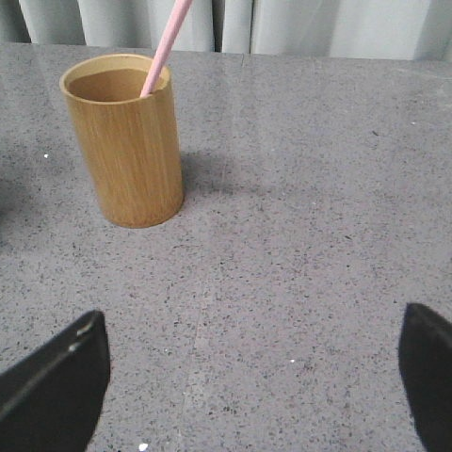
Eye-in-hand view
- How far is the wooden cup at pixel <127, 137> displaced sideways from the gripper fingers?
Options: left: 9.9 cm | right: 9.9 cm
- left: 9.9 cm
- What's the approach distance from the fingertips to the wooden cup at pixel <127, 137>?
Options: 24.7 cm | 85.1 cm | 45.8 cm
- 24.7 cm
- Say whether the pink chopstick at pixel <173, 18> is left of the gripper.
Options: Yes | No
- Yes
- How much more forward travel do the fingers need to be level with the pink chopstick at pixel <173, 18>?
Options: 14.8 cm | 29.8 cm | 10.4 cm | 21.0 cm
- 21.0 cm
